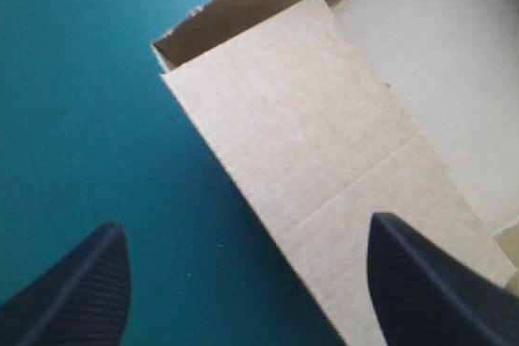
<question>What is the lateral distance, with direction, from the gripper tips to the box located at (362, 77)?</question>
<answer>0.061 meters right</answer>
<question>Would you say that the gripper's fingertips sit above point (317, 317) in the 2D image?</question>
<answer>yes</answer>
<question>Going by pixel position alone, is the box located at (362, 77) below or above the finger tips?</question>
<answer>above</answer>
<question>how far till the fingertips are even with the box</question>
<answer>~0.130 meters</answer>
